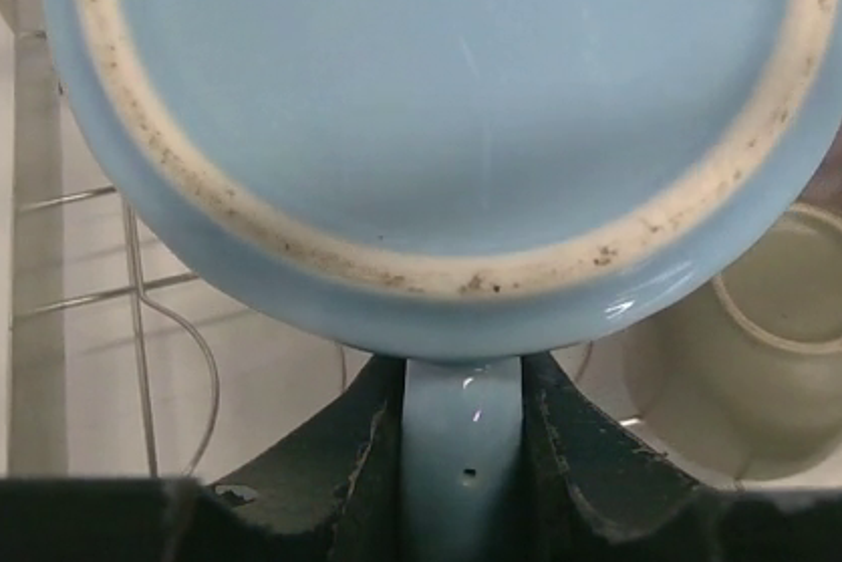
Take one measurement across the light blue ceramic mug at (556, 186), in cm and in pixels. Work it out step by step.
Physical span: about 7.4 cm
Edges: (119, 186), (800, 186)
Span in pixels = 800 - 119 = 681 px
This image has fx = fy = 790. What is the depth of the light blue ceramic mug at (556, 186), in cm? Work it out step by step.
Distance from the camera = focal length * physical span / span in pixels = 790 * 7.4 / 681 = 8.6 cm
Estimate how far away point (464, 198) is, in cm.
8.1
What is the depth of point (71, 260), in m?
0.301
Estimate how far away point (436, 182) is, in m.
0.082
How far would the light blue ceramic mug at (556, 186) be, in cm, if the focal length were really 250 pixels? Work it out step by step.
Distance from the camera = focal length * physical span / span in pixels = 250 * 7.4 / 681 = 2.7 cm
